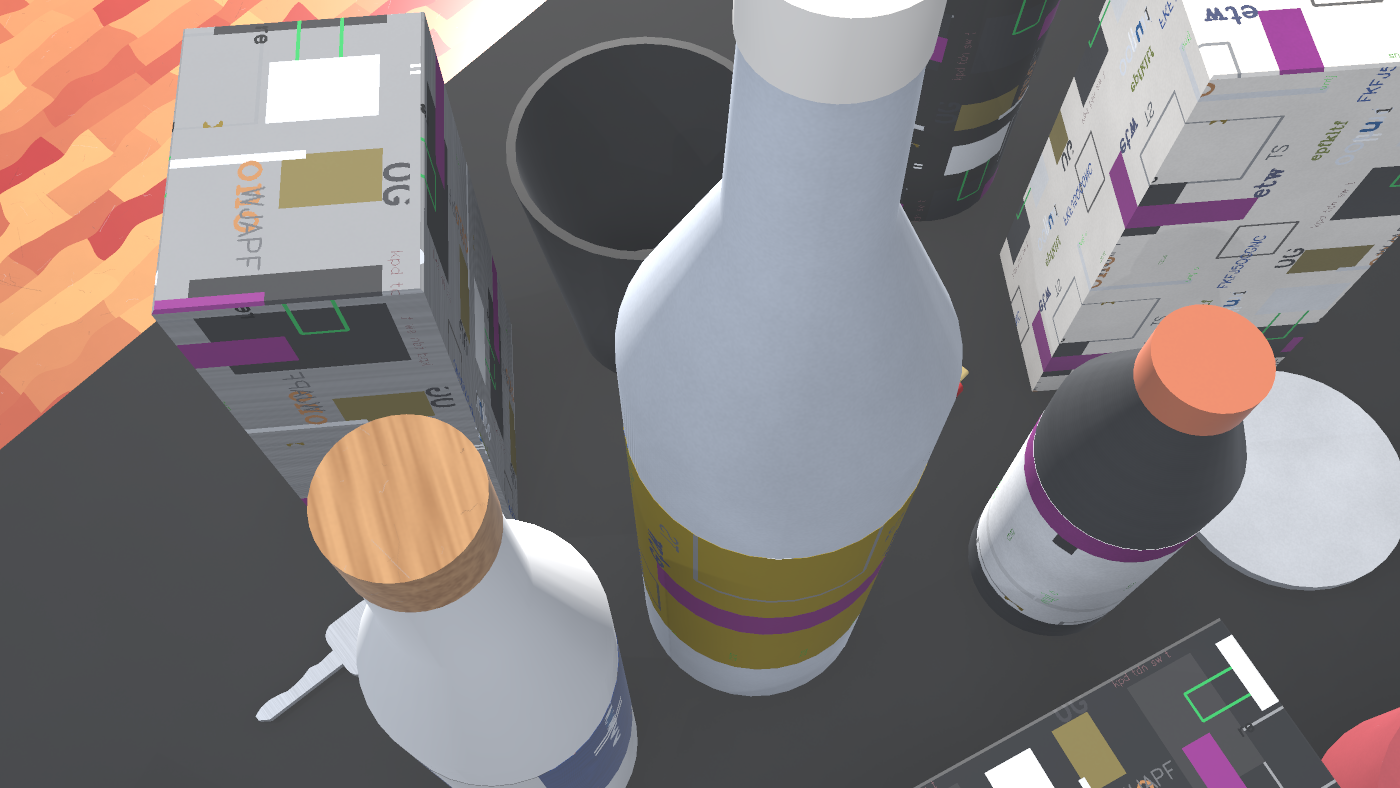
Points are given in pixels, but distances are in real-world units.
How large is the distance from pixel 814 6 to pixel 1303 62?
8.13 inches

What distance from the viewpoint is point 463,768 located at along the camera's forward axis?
0.273 metres

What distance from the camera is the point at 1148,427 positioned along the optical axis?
1.016 ft

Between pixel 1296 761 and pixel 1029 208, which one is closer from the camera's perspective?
pixel 1296 761

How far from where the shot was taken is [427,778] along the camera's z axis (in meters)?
0.405

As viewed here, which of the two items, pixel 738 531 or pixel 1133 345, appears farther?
pixel 1133 345

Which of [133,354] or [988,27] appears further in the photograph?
[133,354]

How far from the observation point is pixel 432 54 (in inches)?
13.08

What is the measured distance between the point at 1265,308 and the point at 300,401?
0.320m

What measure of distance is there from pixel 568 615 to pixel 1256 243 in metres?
0.253

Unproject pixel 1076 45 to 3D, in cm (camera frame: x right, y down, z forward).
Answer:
(16.8, -15.5, 54.3)

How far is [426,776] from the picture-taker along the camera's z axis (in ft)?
1.330

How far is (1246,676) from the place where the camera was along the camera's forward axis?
13.04 inches

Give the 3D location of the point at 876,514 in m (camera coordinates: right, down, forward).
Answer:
(0.039, 0.027, 0.273)

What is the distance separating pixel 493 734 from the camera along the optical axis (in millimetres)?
263

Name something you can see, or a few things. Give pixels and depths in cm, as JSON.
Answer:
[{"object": "bottle", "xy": [1121, 471], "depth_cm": 32.0}, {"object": "cup", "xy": [616, 164], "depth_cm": 44.7}]

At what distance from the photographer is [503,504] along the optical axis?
0.414 metres

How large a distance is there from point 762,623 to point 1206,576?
194mm
